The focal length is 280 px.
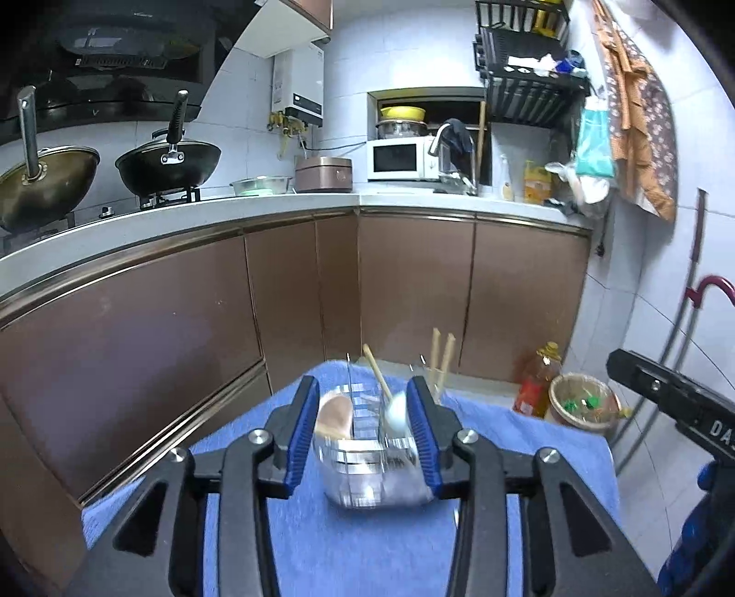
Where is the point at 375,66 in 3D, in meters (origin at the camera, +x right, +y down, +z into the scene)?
(0.071, -1.472, 1.239)

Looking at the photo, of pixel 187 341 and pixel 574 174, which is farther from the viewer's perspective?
pixel 574 174

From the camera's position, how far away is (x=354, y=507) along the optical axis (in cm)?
27.4

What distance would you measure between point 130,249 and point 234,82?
1.170m

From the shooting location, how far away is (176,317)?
1.383 ft

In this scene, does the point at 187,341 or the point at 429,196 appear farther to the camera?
the point at 429,196

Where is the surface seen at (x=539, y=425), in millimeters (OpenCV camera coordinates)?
(290, 192, 370)

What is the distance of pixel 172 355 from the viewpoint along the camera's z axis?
0.417 metres

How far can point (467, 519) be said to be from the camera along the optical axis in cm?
4.9

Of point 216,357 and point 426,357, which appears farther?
point 426,357

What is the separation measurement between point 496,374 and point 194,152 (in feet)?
4.266

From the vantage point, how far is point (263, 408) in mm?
438

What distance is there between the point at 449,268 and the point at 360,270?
0.362 metres

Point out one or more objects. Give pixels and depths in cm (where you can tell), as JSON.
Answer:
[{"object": "white spoon", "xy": [395, 409], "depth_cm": 24.2}, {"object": "blue towel", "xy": [367, 542], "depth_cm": 23.0}, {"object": "clear holder", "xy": [367, 468]}, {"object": "white worktop", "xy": [257, 206], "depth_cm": 56.0}]

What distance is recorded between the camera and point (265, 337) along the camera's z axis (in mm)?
671

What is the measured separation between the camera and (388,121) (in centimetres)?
137.0

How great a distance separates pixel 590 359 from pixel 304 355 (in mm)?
972

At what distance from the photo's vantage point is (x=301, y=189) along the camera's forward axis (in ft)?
4.596
